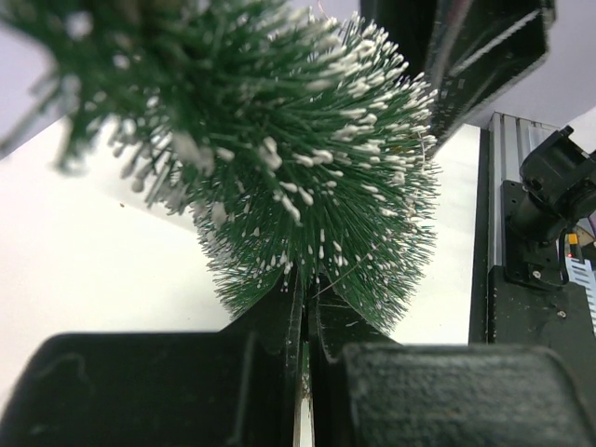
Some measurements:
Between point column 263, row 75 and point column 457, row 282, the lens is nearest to point column 263, row 75.
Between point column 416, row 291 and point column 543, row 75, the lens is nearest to point column 416, row 291.
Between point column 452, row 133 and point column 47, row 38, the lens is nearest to point column 47, row 38.
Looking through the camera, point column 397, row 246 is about 12 cm away.
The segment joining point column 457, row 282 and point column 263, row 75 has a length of 44 cm.
